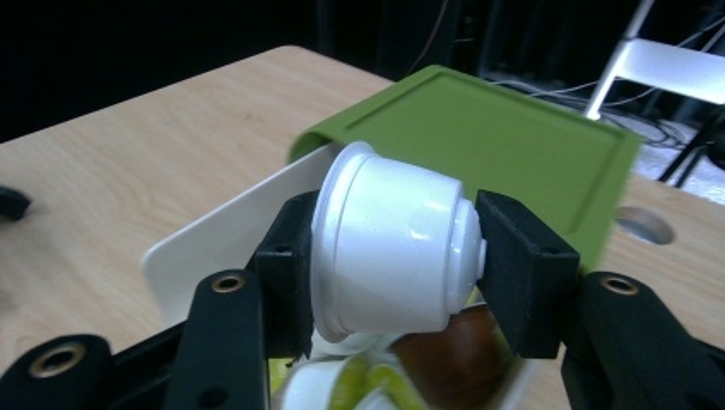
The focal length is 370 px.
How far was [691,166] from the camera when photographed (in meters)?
0.950

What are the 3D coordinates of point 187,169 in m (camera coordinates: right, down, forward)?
(-0.172, -0.034, 0.365)

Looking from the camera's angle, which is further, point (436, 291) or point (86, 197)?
point (86, 197)

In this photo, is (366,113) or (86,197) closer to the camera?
(366,113)

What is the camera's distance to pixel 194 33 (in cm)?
106.7

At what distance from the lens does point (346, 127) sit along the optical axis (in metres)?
0.196

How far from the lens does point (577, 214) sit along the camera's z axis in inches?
6.42

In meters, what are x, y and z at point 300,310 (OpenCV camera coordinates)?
(-0.012, 0.021, 0.075)

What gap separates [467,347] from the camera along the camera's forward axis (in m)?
0.147

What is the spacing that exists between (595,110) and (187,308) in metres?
1.941

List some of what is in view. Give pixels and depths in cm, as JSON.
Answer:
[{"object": "white capsule", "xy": [394, 248], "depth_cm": 8.3}, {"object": "box wall", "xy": [231, 231], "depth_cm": 17.7}]

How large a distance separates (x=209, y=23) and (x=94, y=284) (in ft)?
3.474

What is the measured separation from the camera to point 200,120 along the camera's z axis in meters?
0.437

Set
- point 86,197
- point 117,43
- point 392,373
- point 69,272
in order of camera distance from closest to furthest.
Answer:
point 392,373 < point 69,272 < point 86,197 < point 117,43

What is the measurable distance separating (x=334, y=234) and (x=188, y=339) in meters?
0.038

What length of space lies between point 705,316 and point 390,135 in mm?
275

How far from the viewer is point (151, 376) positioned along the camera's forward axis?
64mm

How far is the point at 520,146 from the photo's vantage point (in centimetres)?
20.0
